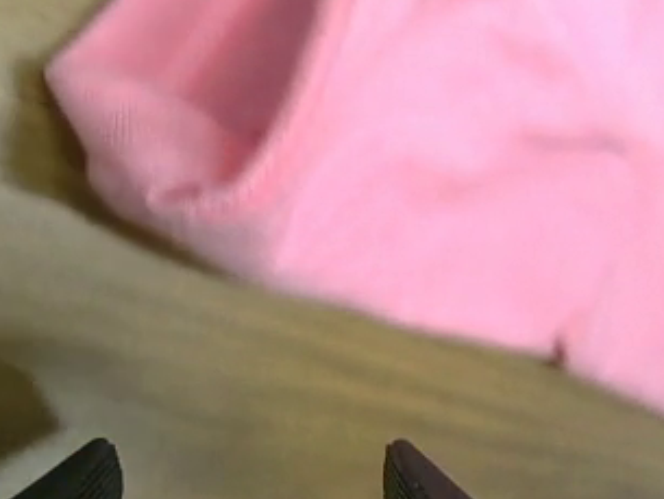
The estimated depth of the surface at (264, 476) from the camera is 0.190 m.
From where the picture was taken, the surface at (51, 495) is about 0.110 m away.
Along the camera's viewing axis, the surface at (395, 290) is 0.198 m out.
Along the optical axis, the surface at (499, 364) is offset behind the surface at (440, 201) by 0.045 m.
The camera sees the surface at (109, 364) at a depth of 0.156 m.
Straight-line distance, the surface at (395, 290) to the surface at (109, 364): 0.071 m.
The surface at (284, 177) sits 0.159 m from the camera.
